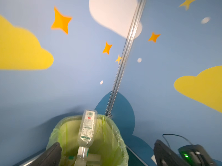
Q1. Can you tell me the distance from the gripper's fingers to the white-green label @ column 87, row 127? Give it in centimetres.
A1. The white-green label @ column 87, row 127 is 27.7 cm away.

